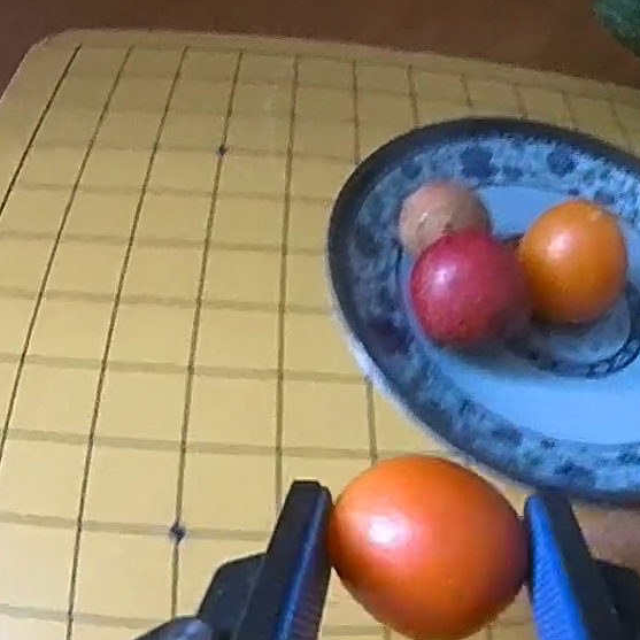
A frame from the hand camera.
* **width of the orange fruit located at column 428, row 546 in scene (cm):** 3
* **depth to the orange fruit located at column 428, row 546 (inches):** 4
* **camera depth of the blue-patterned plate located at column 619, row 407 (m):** 0.19
